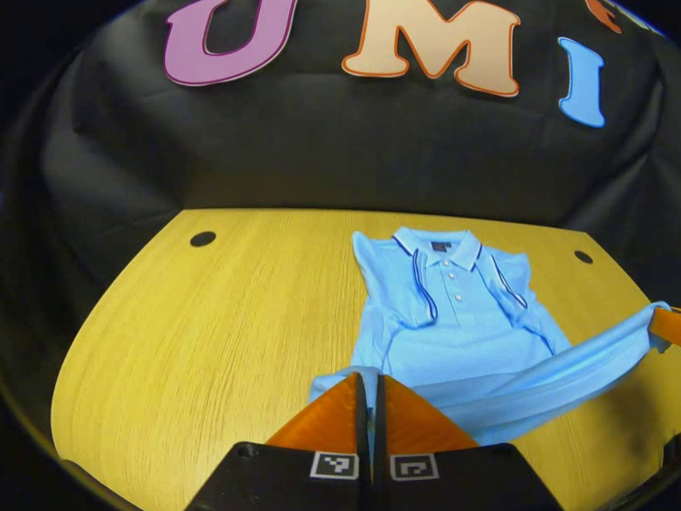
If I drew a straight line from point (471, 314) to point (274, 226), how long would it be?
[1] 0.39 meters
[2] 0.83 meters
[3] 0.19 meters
[1] 0.39 meters
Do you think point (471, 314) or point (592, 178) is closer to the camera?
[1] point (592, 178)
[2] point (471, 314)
[2] point (471, 314)
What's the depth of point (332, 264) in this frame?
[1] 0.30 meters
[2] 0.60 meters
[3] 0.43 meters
[3] 0.43 meters
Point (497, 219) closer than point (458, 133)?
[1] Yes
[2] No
[2] No
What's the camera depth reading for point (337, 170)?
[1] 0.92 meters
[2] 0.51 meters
[2] 0.51 meters
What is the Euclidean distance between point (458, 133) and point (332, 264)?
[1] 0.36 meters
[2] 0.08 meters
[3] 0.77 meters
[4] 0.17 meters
[1] 0.36 meters
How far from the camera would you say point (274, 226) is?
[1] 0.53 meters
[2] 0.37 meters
[1] 0.53 meters
